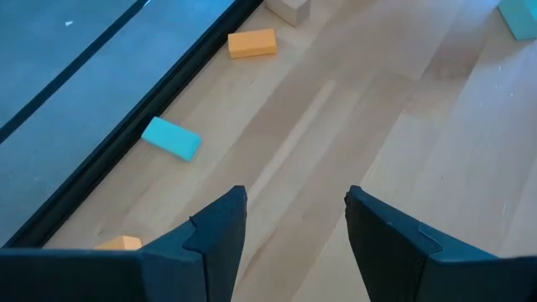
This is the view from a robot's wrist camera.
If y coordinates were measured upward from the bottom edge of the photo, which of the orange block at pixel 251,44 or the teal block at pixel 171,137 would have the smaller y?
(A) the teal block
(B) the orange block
A
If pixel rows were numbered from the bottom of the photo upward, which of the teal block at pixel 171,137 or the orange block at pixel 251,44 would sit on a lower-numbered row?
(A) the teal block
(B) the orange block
A
